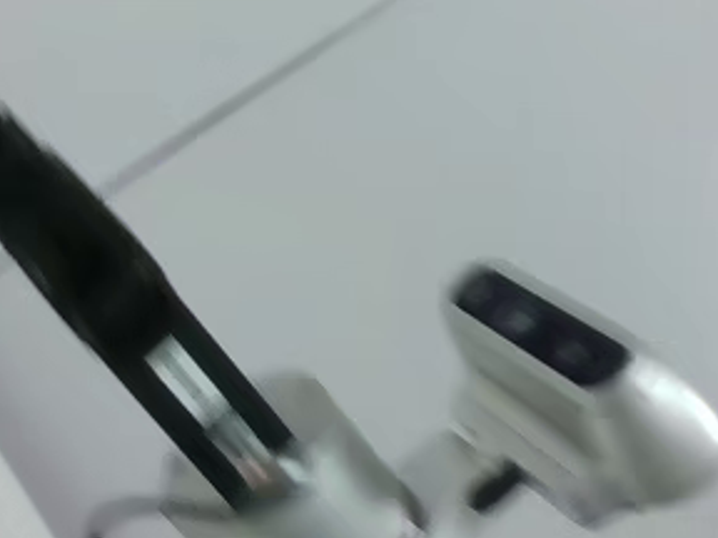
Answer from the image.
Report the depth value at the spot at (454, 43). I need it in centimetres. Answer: 79.4 centimetres
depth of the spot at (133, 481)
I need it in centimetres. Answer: 79.0 centimetres
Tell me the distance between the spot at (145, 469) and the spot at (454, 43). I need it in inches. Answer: 10.8 inches
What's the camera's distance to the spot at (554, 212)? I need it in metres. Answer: 0.797 metres
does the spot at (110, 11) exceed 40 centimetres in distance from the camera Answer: Yes
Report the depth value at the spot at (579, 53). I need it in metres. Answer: 0.796 metres
